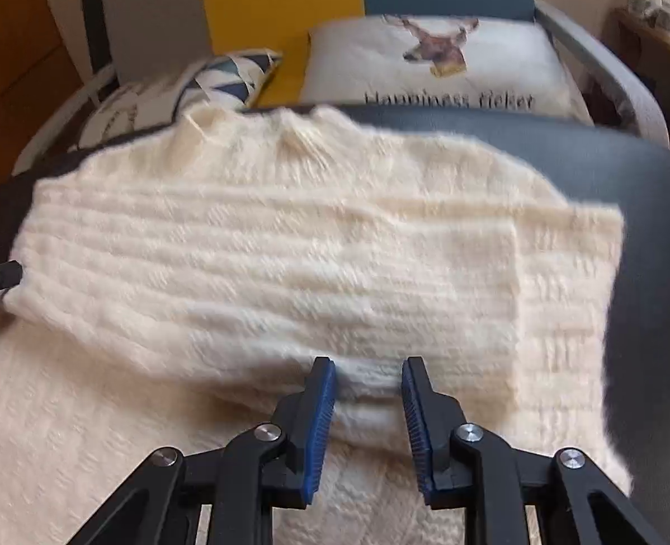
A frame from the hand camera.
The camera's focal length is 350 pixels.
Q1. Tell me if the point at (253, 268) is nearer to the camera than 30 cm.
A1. yep

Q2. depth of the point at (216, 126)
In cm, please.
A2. I'd say 22.9 cm.

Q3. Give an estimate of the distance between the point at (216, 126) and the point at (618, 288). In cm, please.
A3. About 27.8 cm apart.

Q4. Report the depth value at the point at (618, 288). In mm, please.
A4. That's 131 mm.

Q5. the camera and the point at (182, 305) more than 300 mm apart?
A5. nope

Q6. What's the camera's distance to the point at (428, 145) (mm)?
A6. The point at (428, 145) sits about 190 mm away.

